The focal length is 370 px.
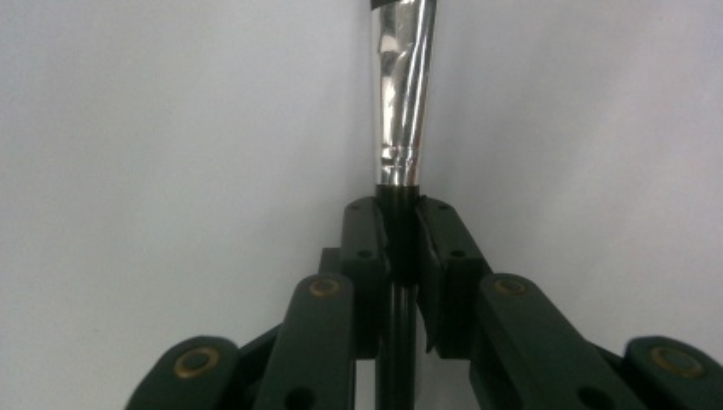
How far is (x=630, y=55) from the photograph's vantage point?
10.6 centimetres

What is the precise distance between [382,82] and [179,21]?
0.197ft

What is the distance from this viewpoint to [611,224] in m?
0.11

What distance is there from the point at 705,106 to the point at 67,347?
0.21 meters

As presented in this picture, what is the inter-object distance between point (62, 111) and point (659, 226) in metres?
0.18

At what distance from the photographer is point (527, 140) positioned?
109 mm

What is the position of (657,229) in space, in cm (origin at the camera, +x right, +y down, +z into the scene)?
(9.2, 0.8, 11.5)

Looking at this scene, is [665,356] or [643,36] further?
[643,36]

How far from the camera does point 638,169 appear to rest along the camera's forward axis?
11.2 cm

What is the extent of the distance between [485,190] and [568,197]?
2.6 cm

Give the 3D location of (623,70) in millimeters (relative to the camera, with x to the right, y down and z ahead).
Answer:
(76, -39, 107)

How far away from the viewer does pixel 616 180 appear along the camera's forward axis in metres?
0.11

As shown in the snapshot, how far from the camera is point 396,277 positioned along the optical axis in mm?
92

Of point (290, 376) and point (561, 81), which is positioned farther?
point (561, 81)

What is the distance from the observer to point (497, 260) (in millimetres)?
114

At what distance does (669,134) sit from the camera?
0.11m

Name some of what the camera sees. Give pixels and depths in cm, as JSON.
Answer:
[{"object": "paintbrush", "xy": [403, 94], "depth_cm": 8.7}]

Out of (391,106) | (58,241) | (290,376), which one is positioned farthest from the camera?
(58,241)
